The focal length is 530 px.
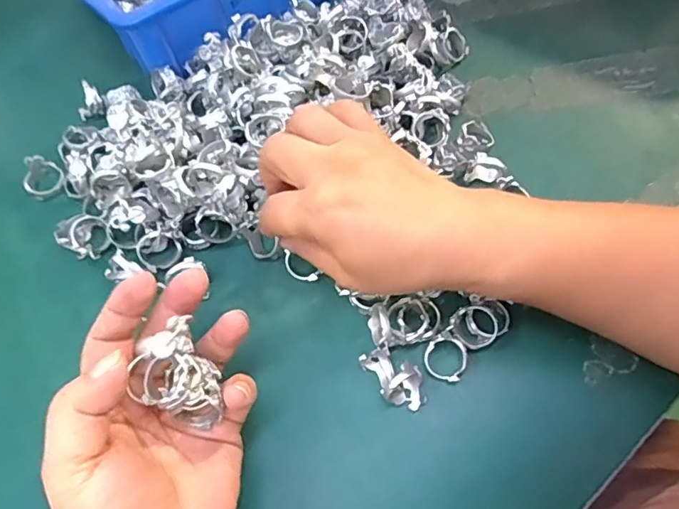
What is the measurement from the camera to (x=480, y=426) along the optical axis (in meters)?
0.294

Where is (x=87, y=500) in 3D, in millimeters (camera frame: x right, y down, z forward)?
(-94, 92, 201)

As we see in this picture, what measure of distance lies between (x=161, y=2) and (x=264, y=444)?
0.294 m

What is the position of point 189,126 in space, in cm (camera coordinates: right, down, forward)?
(-10.2, -8.7, 36.6)

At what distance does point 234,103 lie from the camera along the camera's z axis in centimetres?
36.5

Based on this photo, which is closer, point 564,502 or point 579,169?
point 564,502

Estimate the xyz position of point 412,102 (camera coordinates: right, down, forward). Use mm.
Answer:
(51, -107, 369)

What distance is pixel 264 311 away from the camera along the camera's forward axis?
32.9 cm

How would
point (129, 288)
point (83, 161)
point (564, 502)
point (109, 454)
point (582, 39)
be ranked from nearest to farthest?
point (109, 454) < point (129, 288) < point (564, 502) < point (83, 161) < point (582, 39)

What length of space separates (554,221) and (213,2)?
11.14 inches

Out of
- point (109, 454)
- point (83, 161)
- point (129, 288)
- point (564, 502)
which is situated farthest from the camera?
point (83, 161)

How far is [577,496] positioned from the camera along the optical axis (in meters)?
0.277

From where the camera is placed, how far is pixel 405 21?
39.7 cm

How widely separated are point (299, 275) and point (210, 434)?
111 mm

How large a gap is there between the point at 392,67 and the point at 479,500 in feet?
0.951

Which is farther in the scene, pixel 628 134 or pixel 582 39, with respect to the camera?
pixel 582 39

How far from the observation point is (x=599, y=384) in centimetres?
29.8

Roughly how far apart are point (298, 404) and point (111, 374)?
117 mm

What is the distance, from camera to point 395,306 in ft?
1.036

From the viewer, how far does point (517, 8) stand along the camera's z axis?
1.407 feet

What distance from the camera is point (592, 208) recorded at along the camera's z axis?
0.867ft

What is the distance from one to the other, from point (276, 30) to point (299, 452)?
282 millimetres

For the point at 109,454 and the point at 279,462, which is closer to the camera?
the point at 109,454
